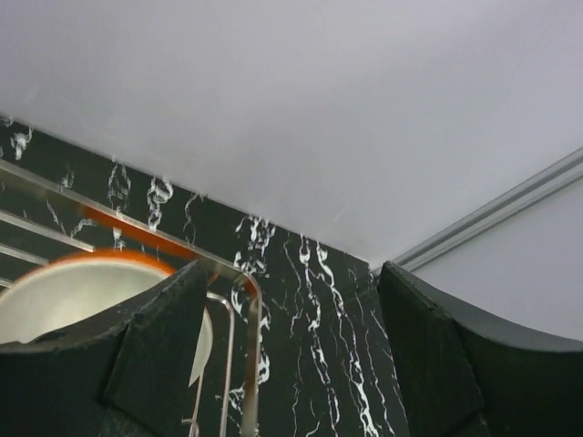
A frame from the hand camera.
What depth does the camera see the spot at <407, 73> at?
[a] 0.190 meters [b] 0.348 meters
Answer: b
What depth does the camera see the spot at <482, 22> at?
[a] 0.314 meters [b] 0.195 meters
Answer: a
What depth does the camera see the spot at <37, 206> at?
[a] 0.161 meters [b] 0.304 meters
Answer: b
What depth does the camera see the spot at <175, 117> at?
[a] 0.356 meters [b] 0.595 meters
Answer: a
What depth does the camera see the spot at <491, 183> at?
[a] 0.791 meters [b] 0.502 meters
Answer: b
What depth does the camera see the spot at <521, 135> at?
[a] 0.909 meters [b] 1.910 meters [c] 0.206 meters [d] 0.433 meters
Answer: d
